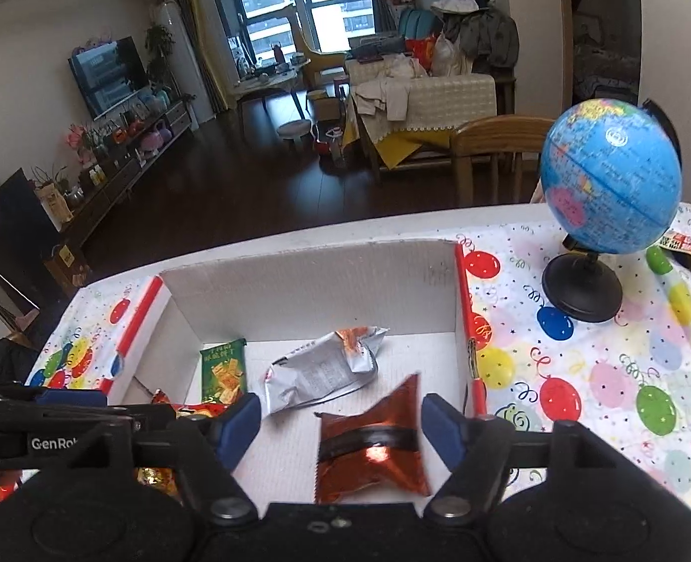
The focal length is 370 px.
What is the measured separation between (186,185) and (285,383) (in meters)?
2.81

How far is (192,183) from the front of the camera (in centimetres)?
269.2

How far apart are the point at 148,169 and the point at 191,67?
1.48m

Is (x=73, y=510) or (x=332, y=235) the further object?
(x=332, y=235)

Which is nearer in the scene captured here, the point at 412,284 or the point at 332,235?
the point at 412,284

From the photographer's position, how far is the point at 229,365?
0.35m

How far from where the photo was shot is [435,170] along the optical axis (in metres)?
2.00

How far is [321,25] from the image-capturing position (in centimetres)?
376.6

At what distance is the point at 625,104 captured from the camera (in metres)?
0.22

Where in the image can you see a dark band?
[377,438]

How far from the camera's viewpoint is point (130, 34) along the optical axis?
2907mm

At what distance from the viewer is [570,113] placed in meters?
0.25

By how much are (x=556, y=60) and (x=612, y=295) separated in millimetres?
1827

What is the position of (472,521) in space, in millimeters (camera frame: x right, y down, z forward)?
(21, 39, 50)

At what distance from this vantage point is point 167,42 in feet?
10.68

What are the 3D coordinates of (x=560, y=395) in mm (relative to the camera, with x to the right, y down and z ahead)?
(185, 94, 269)

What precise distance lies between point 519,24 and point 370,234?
5.617 feet
